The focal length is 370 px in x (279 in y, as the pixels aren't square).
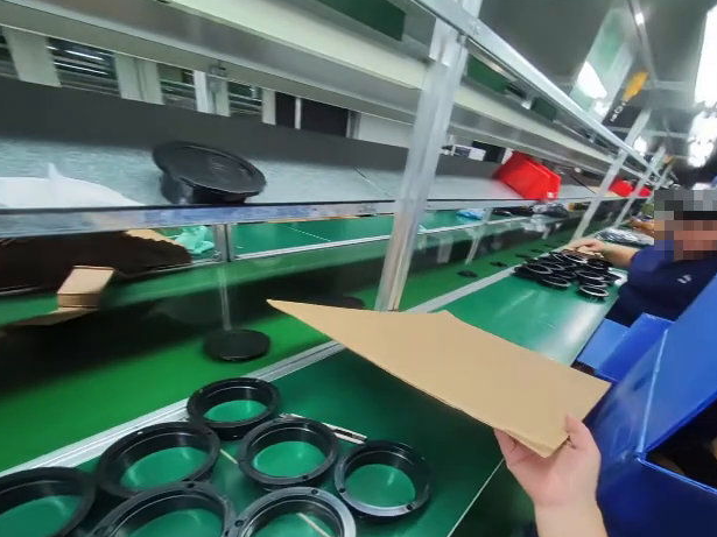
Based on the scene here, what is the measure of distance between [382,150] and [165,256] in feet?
2.252

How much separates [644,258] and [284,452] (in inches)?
64.67

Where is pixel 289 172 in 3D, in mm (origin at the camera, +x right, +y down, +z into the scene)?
(-110, -205, 695)

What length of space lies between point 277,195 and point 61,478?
549 mm

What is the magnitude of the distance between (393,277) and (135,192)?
47.1 centimetres

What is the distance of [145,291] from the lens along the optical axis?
1.047m

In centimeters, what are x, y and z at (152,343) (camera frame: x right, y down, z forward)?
(-73.9, 37.3, 139.7)

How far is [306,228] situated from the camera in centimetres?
415.2

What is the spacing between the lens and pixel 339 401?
2.006 feet

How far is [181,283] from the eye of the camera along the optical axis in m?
1.171

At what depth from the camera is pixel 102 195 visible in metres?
0.444

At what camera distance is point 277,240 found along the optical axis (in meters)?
3.986

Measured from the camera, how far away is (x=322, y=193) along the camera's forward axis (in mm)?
721

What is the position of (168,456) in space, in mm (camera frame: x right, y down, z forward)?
(-246, 325, 463)

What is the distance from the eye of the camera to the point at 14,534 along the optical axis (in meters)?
0.376

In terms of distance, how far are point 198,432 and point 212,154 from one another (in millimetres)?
450

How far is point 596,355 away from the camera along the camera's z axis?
3.222 feet
